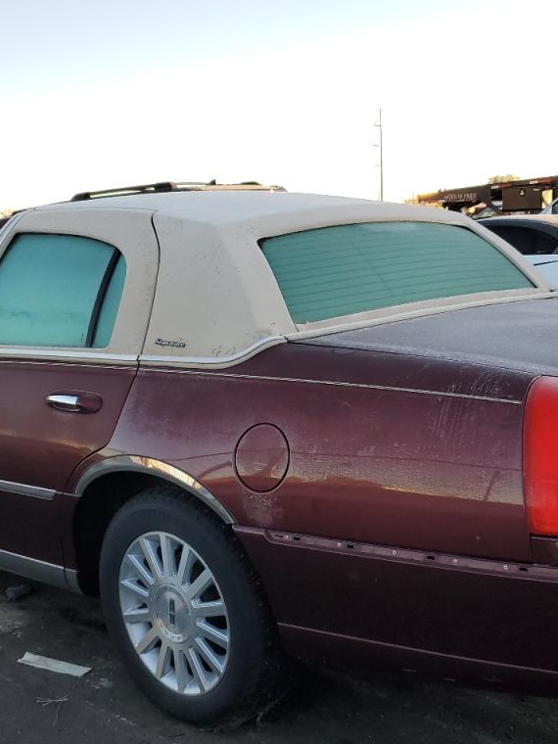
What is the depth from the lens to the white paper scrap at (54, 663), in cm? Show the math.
Opposite edges: (20, 657), (87, 673)
Physical size parallel to the image plane ≈ 26.5 cm
Size in the image = √((87 - 20)² + (673 - 657)²) = 69 px
Focal length ≈ 970 px
Distance from the camera = focal length × physical size / size in the image = 970 × 26.5 / 69 = 372.5 cm
